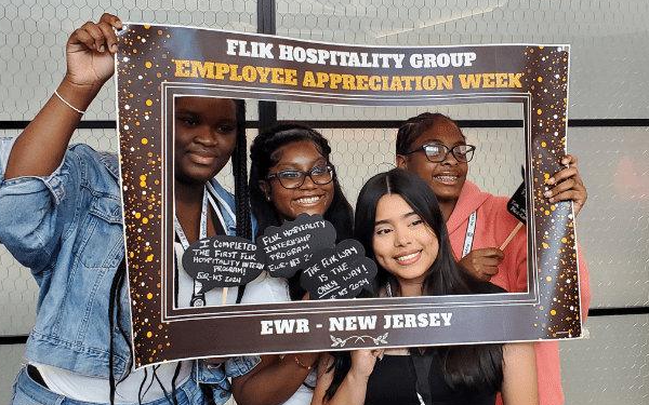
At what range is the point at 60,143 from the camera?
1.17m

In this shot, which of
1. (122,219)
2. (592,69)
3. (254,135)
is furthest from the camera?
(592,69)

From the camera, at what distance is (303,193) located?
1.39 m

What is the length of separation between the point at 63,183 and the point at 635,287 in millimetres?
2135

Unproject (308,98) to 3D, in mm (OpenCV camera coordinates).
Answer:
(-36, -237, 1366)

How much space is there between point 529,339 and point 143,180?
97 cm

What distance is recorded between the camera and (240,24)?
1971 millimetres

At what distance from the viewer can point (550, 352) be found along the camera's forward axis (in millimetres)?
1609

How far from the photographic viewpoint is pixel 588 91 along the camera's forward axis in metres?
2.24

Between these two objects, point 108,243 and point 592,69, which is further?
point 592,69

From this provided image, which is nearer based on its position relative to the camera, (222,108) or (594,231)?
(222,108)

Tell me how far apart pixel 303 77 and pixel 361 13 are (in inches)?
31.2

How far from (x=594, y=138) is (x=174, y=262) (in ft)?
5.54

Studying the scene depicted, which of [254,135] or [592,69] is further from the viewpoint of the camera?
[592,69]

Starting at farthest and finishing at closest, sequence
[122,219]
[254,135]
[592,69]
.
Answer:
[592,69]
[254,135]
[122,219]

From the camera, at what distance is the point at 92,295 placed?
1.33 m

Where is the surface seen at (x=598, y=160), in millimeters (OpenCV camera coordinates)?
(1034, -160, 2296)

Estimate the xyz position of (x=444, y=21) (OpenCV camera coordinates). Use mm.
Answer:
(421, -640, 2112)

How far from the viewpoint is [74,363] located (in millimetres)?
1312

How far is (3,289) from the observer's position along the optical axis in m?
2.00

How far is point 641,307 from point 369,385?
1440 mm

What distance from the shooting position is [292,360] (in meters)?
1.50

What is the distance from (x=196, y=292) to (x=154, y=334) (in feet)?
0.41
